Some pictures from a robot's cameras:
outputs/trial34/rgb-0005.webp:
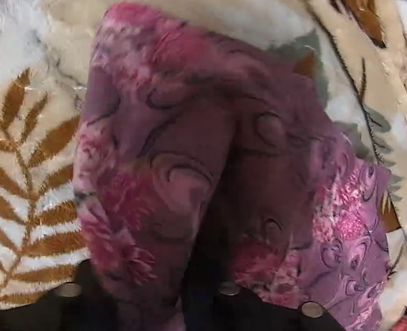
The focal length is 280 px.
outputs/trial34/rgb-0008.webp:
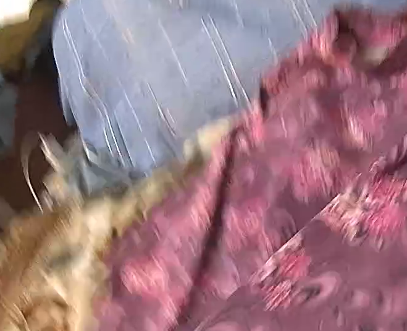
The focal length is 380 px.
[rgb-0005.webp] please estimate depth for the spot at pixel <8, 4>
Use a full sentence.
Measured from the camera, the spot at pixel <8, 4> is 87 millimetres away.
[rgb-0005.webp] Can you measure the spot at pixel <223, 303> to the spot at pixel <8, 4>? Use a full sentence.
A straight line from the spot at pixel <223, 303> to the spot at pixel <8, 4> would be 144 millimetres long.
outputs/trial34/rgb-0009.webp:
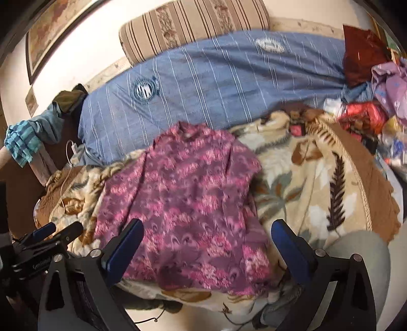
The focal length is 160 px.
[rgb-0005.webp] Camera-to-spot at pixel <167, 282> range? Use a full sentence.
Judging by eye, the spot at pixel <167, 282> is 82 millimetres from the camera.
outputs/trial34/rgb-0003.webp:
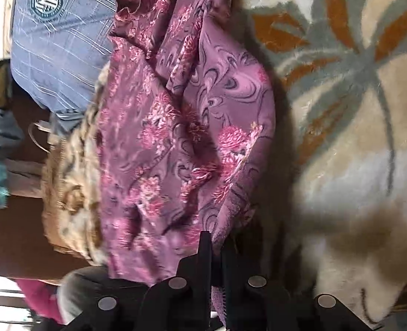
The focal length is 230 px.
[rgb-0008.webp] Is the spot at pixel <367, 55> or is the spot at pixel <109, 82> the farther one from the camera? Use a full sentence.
Between the spot at pixel <367, 55> and the spot at pixel <109, 82>, the one lying at greater depth is the spot at pixel <109, 82>.
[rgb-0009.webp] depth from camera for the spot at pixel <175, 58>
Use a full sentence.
The spot at pixel <175, 58> appears at a camera distance of 500 millimetres.
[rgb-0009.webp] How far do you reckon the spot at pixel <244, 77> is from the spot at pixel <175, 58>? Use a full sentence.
The actual distance between the spot at pixel <244, 77> and the spot at pixel <175, 58> is close to 287 millimetres.
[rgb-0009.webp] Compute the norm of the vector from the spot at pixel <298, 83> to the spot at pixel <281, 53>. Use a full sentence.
Taking depth into account, the spot at pixel <298, 83> and the spot at pixel <281, 53> are 144 millimetres apart.
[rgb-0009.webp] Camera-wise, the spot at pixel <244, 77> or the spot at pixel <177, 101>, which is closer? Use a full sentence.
Comparing how far the spot at pixel <244, 77> and the spot at pixel <177, 101> are from the camera, the nearer is the spot at pixel <244, 77>.
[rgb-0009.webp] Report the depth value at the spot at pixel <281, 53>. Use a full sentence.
The z-distance from the camera to the spot at pixel <281, 53> is 439 millimetres.
